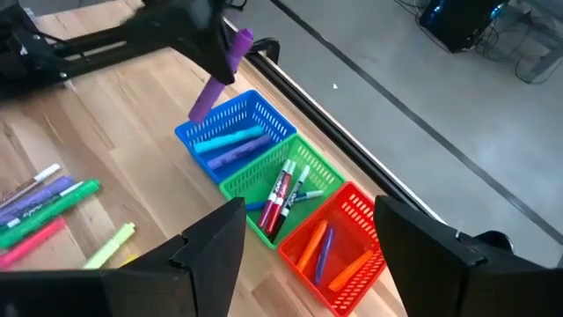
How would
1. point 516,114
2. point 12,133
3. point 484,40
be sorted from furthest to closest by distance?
1. point 484,40
2. point 516,114
3. point 12,133

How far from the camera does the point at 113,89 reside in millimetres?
499

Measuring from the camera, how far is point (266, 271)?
0.390 metres

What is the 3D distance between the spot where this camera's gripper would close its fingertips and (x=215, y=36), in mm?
201

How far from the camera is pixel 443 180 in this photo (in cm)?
163.4

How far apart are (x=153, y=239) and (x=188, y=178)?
0.101 metres

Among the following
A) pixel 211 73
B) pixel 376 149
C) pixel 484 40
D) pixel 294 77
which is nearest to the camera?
pixel 211 73

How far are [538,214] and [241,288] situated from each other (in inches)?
77.83

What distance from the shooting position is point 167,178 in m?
0.432

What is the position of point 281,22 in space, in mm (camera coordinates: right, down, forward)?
(-35, -1048, 2176)

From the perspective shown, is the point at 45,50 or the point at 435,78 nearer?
the point at 45,50

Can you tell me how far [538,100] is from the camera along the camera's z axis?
222.5 cm

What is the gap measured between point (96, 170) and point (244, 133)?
22.6 cm

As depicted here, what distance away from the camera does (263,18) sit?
2159 millimetres

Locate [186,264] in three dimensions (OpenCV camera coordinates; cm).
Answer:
(-2.1, 2.2, 6.0)

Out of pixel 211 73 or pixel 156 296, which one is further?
pixel 211 73

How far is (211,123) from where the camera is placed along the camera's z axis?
1.509 feet

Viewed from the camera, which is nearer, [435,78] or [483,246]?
[483,246]

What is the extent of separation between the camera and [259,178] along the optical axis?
0.456m

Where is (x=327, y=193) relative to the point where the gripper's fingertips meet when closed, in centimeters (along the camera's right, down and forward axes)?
(5.5, 3.4, 34.5)

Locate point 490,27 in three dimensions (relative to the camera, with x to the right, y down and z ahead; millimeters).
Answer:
(1671, -1083, 2322)

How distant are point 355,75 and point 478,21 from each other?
3.486 ft

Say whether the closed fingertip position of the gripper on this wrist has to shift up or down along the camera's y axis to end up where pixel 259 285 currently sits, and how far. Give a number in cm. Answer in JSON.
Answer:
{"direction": "down", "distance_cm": 14.8}

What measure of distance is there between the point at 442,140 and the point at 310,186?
1658 millimetres

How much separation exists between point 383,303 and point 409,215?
0.375 meters

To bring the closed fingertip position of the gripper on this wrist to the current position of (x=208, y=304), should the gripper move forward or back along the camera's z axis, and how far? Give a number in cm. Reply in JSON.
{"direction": "back", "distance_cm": 4.0}

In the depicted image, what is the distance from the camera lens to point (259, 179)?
1.494ft
